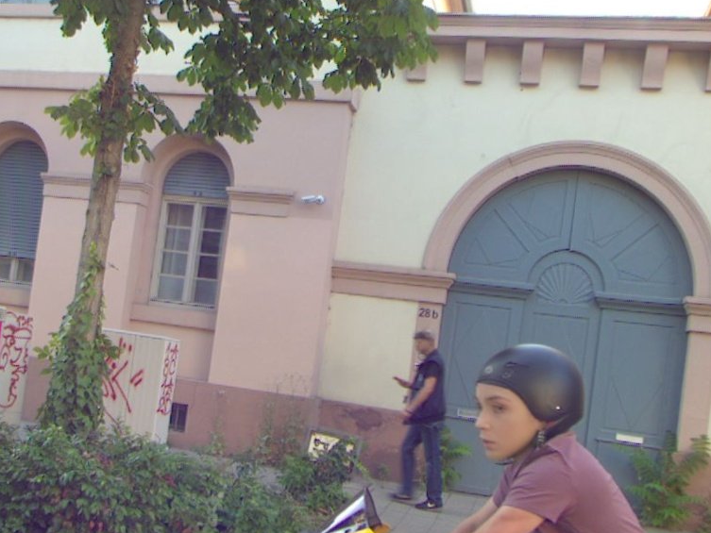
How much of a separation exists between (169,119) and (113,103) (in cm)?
39

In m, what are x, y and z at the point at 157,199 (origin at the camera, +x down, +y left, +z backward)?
(-0.87, 2.66, -12.27)

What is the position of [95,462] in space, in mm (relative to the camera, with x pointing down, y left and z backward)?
(1092, 1502, -5185)

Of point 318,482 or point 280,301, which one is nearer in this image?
point 318,482

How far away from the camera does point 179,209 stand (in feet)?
41.7

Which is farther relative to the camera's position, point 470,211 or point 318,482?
point 470,211

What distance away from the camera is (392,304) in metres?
11.7

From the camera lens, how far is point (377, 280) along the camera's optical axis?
11.6 m

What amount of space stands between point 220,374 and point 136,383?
275 centimetres

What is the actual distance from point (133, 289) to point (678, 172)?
264 inches

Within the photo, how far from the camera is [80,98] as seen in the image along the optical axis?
6.27 meters

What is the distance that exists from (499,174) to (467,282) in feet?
4.26

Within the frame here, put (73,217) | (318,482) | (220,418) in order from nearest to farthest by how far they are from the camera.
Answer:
(318,482), (220,418), (73,217)

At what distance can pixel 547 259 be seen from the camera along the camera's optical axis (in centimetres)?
1163

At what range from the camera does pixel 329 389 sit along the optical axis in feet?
38.2

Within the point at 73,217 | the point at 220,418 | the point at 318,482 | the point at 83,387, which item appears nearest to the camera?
the point at 83,387

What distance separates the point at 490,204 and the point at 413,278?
4.27ft

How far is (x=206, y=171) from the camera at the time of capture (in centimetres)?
1236

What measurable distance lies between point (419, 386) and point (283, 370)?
2.10m

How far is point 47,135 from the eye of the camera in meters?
12.4

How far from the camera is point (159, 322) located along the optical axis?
11979mm

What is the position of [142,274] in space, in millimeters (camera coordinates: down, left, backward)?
(101, 2839, -12118)

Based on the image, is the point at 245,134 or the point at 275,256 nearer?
the point at 245,134
